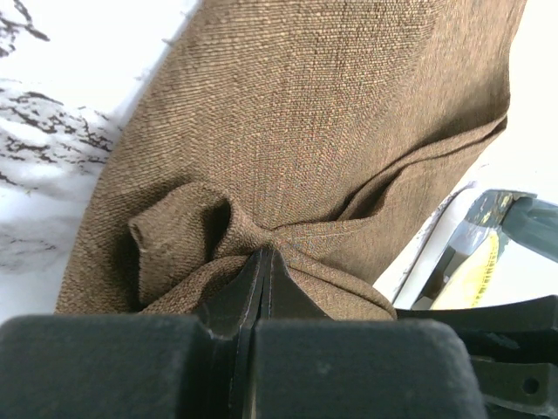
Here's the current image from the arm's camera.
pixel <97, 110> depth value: 83 millimetres
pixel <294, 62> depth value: 112 millimetres
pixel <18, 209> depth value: 82 millimetres
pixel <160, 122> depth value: 90 millimetres
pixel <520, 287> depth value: 675 millimetres
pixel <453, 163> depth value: 223 millimetres
